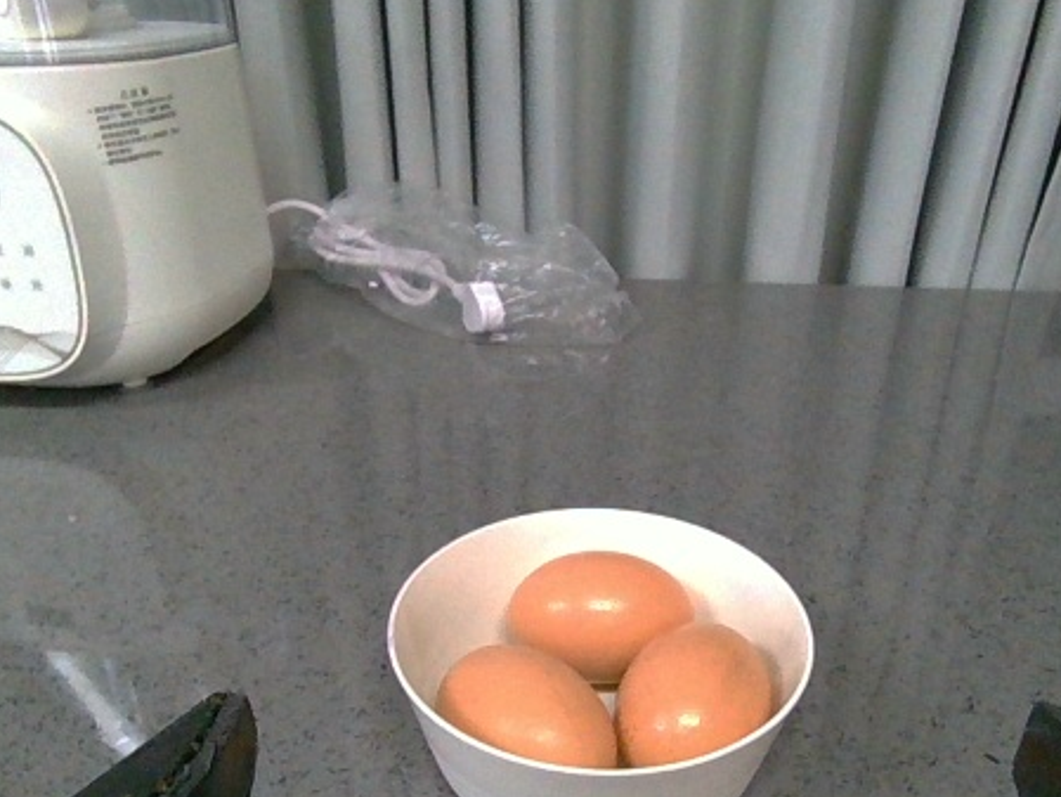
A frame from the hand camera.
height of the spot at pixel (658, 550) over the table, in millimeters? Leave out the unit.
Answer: 40
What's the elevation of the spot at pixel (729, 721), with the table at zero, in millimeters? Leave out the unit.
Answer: 37
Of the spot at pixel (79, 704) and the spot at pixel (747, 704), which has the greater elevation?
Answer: spot at pixel (747, 704)
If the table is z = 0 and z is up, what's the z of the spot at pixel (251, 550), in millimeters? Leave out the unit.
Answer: 0
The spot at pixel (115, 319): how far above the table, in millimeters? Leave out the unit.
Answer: 53
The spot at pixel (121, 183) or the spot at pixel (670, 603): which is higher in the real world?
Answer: spot at pixel (121, 183)
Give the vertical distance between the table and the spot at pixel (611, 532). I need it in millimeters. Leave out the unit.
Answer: 43
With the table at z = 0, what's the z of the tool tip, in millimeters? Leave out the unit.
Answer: 134
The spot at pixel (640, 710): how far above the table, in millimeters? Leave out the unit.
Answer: 35
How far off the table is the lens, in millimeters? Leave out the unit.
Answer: 204
